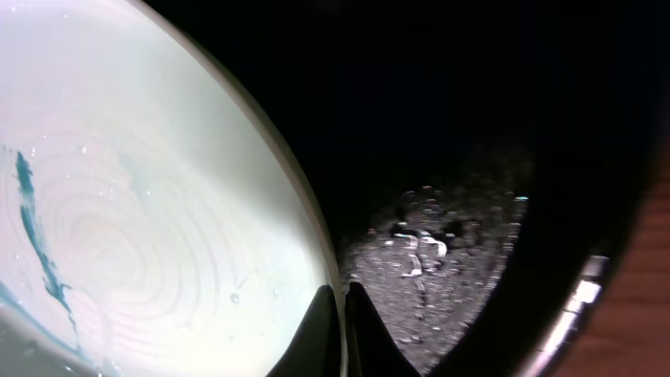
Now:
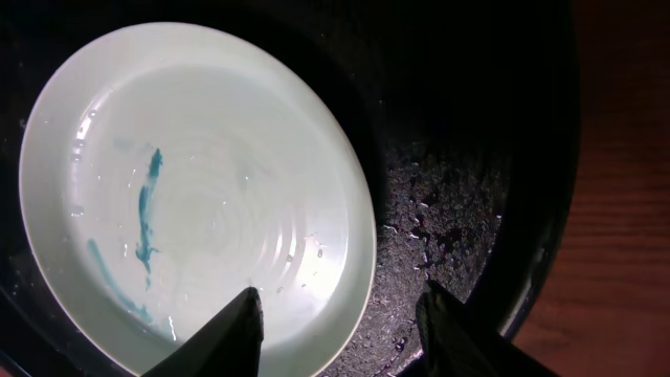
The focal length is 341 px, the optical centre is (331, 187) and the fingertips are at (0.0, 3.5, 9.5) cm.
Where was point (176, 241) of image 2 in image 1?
[86, 275]
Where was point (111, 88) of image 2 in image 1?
out of view
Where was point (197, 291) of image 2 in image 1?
[131, 333]
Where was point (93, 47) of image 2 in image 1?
out of view
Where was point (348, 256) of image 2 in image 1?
[310, 293]
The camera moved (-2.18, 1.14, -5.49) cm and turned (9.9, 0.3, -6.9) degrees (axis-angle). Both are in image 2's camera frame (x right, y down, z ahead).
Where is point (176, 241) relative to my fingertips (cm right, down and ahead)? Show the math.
Same point in image 1: (86, 275)
Lens distortion: small
Without the rotation = (86, 275) rotated by (-9.9, -0.3, 6.9) degrees = (57, 309)
Shift in x = 57 - 176 = -119 px
Pixels from centre = 57 - 331 = -274 px
Depth = (focal length * move right - pixels from centre * move ahead) / shift = (341 * (-2.18) - (-274) * (-5.49)) / (-119) = (-743.38 - 1504.26) / (-119) = -2247.64 / (-119) = 18.9 cm
Right of the camera = (x - centre x) * depth / focal length = (176 - 331) * 18.9 / 341 = -8.6 cm
Down from the camera = (y - centre y) * depth / focal length = (241 - 187) * 18.9 / 341 = 3.0 cm
Offset = (right, down, depth) - fingertips = (-8.6, 3.0, 18.9) - (0.0, 3.5, 9.5) = (-8.6, -0.5, 9.4) cm
Between the fingers? no
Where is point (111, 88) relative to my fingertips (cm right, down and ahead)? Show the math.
Same point in image 1: out of view, so can't triangulate
Estimated depth: about 17.1 cm
Right of the camera: about -11.2 cm
Down from the camera: about -5.0 cm
Offset = (right, down, depth) - fingertips = (-11.2, -5.0, 17.1) - (0.0, 3.5, 9.5) = (-11.2, -8.5, 7.6) cm
Between the fingers? no
